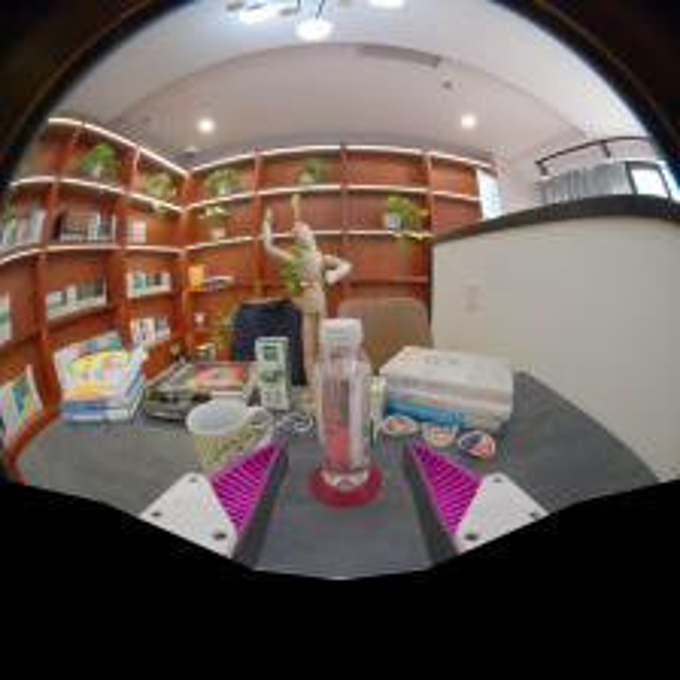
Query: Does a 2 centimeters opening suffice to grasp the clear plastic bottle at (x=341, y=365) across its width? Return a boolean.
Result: false
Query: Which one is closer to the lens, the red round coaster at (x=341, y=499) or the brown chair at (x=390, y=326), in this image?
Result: red round coaster
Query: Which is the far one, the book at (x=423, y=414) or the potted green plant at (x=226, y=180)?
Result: potted green plant
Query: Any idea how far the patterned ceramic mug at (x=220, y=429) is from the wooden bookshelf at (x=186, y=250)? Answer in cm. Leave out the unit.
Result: 255.0
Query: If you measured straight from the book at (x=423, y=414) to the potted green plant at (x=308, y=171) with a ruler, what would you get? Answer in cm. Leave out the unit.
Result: 238.2
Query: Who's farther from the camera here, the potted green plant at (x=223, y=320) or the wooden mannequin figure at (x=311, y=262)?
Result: potted green plant
